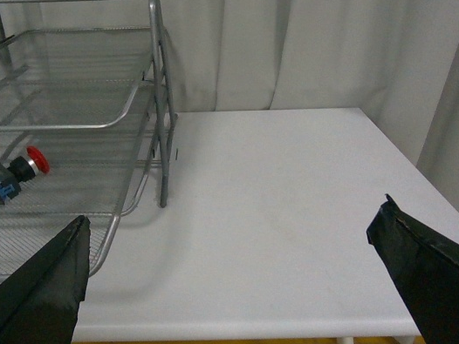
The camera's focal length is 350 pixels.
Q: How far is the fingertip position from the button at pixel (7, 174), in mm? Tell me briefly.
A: 342 mm in a straight line.
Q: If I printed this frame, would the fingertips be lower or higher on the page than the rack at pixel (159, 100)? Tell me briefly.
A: In the frame, the fingertips appear lower than the rack at pixel (159, 100).
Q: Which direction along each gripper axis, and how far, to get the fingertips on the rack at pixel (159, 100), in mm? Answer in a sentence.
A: It's 53 mm to the left, 132 mm down and 385 mm forward.
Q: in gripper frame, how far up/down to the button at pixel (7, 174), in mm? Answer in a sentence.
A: It's 151 mm down.
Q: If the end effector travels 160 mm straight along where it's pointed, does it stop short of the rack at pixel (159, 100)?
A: Yes
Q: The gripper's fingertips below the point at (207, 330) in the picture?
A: No.
